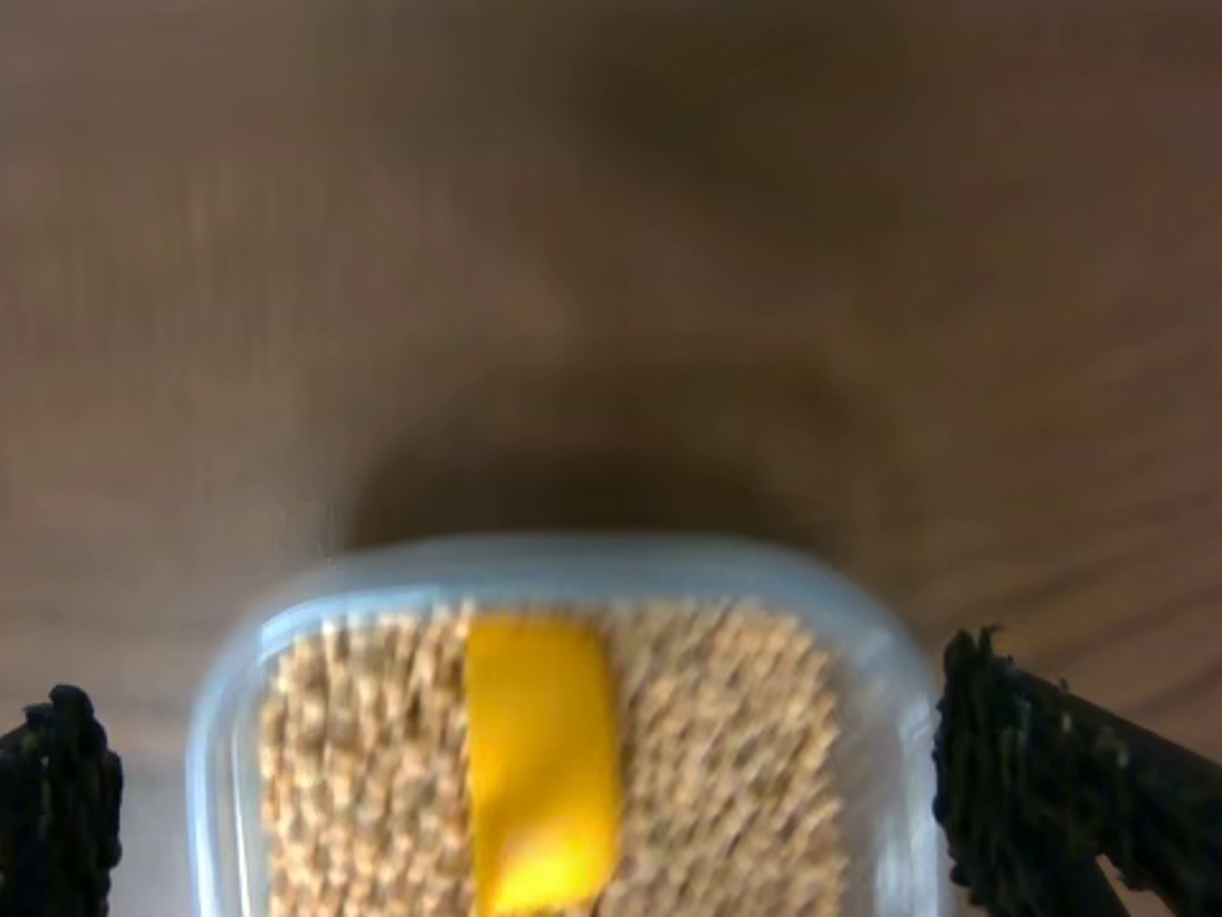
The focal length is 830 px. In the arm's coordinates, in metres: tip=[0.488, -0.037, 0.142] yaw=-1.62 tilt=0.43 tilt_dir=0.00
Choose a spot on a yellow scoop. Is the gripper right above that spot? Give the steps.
Yellow scoop: at (538, 750)
Going straight down, the gripper lands at: (509, 613)
Gap right in the picture ~ 0.006 m
Gap up in the picture ~ -0.024 m
Picture right, in the arm's axes = (cos(yaw), sin(yaw)) = (cos(-1.62), sin(-1.62)) = (-0.049, -0.999)
Picture up, in the arm's axes = (-sin(yaw), cos(yaw)) = (0.999, -0.049)
Move = gap right * picture right + gap up * picture up = 0.006 * (-0.049, -0.999) + (-0.024) * (0.999, -0.049) = (-0.024, -0.005) m
New position = tip + move = (0.488, -0.037) + (-0.024, -0.005) = (0.464, -0.042) m
Length of the move = sqrt((-0.024)**2 + (-0.005)**2) = 0.025 m
Lined up (within 0.02 m)? 0.025 >= 0.02, so no
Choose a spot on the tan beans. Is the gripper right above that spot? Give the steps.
Tan beans: at (357, 767)
Going straight down, the gripper lands at: (509, 613)
Gap right in the picture ~ -0.034 m
Gap up in the picture ~ -0.036 m
Picture right, in the arm's axes = (cos(yaw), sin(yaw)) = (cos(-1.62), sin(-1.62)) = (-0.049, -0.999)
Picture up, in the arm's axes = (-sin(yaw), cos(yaw)) = (0.999, -0.049)
Move = gap right * picture right + gap up * picture up = -0.034 * (-0.049, -0.999) + (-0.036) * (0.999, -0.049) = (-0.034, 0.036) m
New position = tip + move = (0.488, -0.037) + (-0.034, 0.036) = (0.454, -0.001) m
Length of the move = sqrt((-0.034)**2 + 0.036**2) = 0.050 m
Lined up (within 0.02 m)? 0.050 >= 0.02, so no
